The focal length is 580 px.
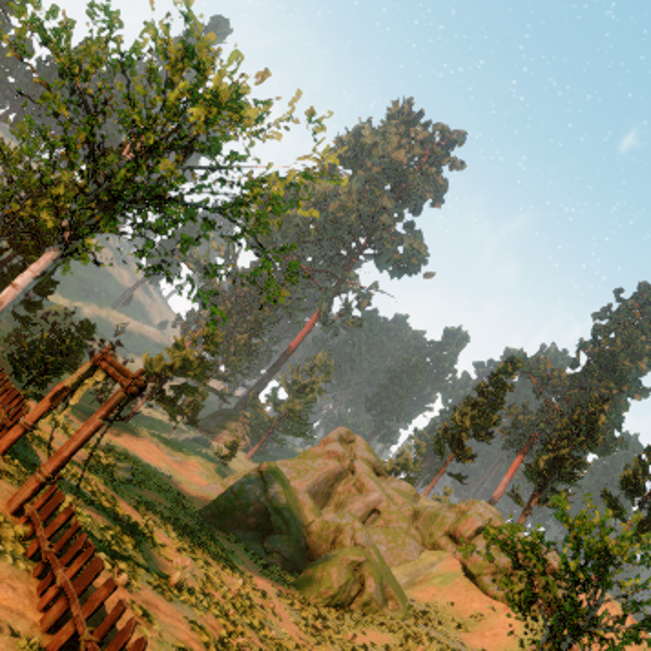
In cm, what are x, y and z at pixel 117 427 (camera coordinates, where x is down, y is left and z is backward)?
(859, 1716, -4877)

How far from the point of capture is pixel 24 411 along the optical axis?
16.1m

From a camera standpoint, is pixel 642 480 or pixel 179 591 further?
pixel 642 480

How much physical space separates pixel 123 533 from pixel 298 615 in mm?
11923

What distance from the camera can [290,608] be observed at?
26335 mm

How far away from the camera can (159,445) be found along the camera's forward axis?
1956 inches

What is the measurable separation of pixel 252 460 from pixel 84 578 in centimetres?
6449

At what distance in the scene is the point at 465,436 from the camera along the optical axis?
52.2 metres

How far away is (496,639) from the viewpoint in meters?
32.5

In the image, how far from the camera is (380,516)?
1748 inches

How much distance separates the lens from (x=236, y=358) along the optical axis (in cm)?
7687

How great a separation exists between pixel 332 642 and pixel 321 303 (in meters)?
55.4

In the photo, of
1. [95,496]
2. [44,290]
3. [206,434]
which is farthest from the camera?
[206,434]

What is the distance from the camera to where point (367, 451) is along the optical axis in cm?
5283

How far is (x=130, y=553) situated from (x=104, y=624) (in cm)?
754

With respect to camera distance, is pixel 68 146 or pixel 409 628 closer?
pixel 68 146

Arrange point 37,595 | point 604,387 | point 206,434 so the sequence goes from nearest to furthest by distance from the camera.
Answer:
point 37,595 → point 604,387 → point 206,434

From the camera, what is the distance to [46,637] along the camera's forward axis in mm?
9350

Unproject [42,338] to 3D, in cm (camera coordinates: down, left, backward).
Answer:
(87, 1745, -3664)

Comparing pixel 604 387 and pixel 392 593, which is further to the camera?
pixel 604 387

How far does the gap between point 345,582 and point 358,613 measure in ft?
5.73

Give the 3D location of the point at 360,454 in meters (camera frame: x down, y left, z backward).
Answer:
(11.78, -3.23, -52.31)

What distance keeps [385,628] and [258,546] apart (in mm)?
8684
